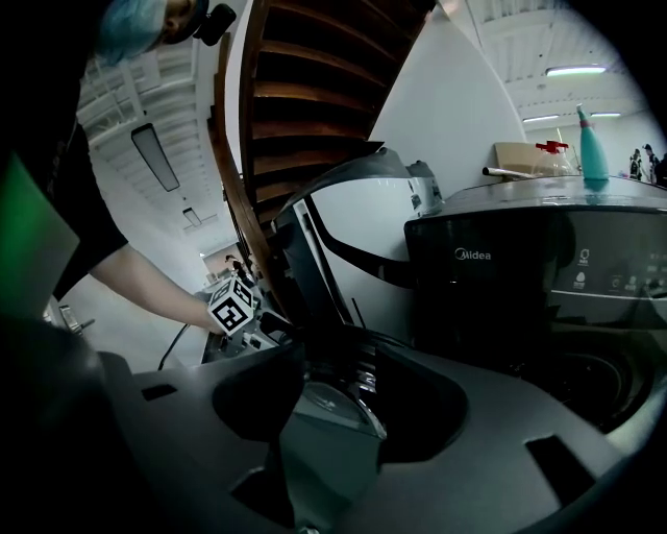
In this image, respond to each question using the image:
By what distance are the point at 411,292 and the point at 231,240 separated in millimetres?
4943

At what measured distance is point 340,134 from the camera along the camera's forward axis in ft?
3.856

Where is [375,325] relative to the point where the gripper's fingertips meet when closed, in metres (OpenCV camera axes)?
(0.170, 0.183, 0.510)

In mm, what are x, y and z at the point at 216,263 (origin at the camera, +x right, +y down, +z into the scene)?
(-3442, -153, 3884)

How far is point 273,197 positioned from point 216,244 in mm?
3701

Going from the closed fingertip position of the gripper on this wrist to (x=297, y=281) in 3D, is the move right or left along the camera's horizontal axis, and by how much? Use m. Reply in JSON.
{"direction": "left", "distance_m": 0.211}

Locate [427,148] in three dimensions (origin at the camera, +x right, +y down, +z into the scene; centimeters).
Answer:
(82.1, -107.7, 109.0)

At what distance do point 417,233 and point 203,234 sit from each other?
512.5 centimetres

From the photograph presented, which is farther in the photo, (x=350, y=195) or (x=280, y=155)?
(x=280, y=155)

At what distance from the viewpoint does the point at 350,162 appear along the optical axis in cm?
46.6

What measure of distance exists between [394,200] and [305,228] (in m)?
0.350

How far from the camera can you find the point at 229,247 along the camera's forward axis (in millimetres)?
4048

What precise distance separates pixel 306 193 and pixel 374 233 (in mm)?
289

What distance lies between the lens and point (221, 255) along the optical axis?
155.23 inches

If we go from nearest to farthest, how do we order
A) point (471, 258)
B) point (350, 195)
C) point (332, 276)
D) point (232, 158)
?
point (471, 258)
point (350, 195)
point (332, 276)
point (232, 158)

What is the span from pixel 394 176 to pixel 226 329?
24.39 inches

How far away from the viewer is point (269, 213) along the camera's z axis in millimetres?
1493

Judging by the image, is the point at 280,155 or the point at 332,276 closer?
the point at 332,276

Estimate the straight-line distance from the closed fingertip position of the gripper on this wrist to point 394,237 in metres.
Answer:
0.445

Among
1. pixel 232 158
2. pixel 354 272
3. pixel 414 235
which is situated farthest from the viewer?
pixel 232 158

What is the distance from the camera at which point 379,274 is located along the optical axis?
1.693ft

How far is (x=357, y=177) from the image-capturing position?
17.26 inches

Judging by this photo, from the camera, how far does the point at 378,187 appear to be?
0.442m

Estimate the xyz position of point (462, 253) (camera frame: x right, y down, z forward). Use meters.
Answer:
(0.166, -0.019, 0.174)

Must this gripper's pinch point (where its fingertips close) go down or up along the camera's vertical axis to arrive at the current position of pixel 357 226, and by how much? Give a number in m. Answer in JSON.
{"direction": "up", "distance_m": 0.187}

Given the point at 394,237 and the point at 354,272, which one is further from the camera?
the point at 354,272

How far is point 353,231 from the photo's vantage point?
0.504 meters
